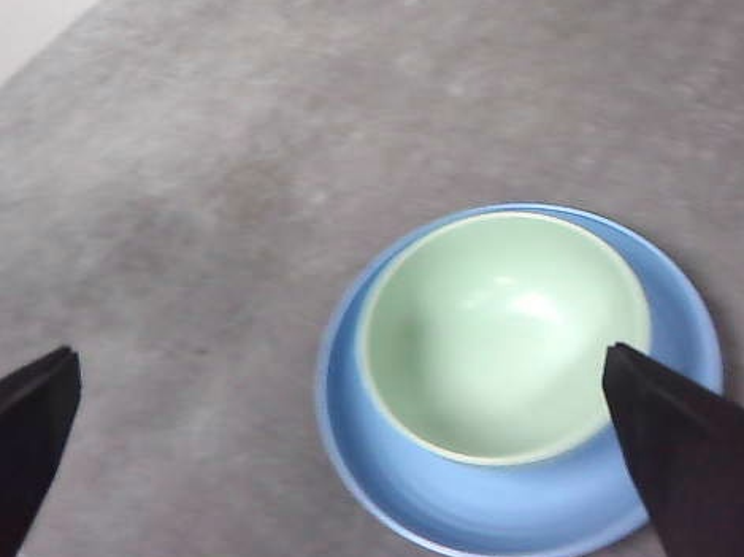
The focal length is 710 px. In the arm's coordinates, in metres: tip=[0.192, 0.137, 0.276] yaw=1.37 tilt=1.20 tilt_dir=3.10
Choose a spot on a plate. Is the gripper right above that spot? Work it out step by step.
Plate: at (486, 526)
Going straight down, the gripper lands: below the picture
Gap right in the picture ≈ -0.024 m
Gap up in the picture ≈ 0.067 m
Picture right, in the arm's axes = (cos(yaw), sin(yaw)) = (cos(1.37), sin(1.37)) = (0.199, 0.980)
Picture up, in the arm's axes = (-sin(yaw), cos(yaw)) = (-0.980, 0.199)
Move = gap right × picture right + gap up × picture up = -0.024 × (0.199, 0.980) + 0.067 × (-0.980, 0.199) = (-0.070, -0.010) m
Target = tip + move = (0.192, 0.137) + (-0.070, -0.010) = (0.122, 0.127) m
Length of the move = √((-0.070)² + (-0.010)²) = 0.071 m
Lined up (within 0.02 m)? 0.071 ≥ 0.02, so no
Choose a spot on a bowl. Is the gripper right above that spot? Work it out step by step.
Bowl: at (498, 338)
Going straight down, the gripper lands: below the picture
Gap right in the picture ≈ -0.001 m
Gap up in the picture ≈ 0.163 m
Picture right, in the arm's axes = (cos(yaw), sin(yaw)) = (cos(1.37), sin(1.37)) = (0.199, 0.980)
Picture up, in the arm's axes = (-sin(yaw), cos(yaw)) = (-0.980, 0.199)
Move = gap right × picture right + gap up × picture up = -0.001 × (0.199, 0.980) + 0.163 × (-0.980, 0.199) = (-0.160, 0.031) m
Target = tip + move = (0.192, 0.137) + (-0.160, 0.031) = (0.032, 0.168) m
Length of the move = √((-0.160)² + 0.031²) = 0.163 m
Lined up (within 0.02 m)? 0.163 ≥ 0.02, so no
